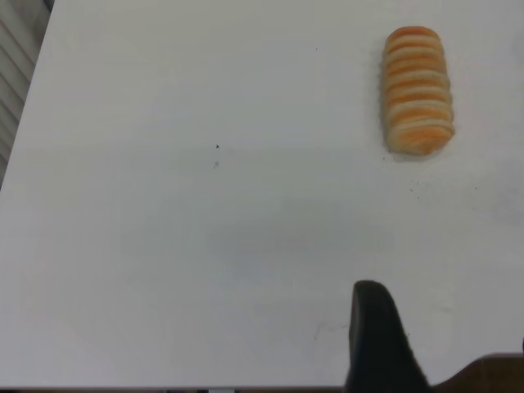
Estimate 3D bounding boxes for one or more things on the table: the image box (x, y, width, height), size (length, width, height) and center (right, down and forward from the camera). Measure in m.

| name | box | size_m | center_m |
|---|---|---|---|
| brown bread roll | [383, 26, 71, 130] | [0.138, 0.059, 0.041] | [0.150, -0.101, 0.500] |

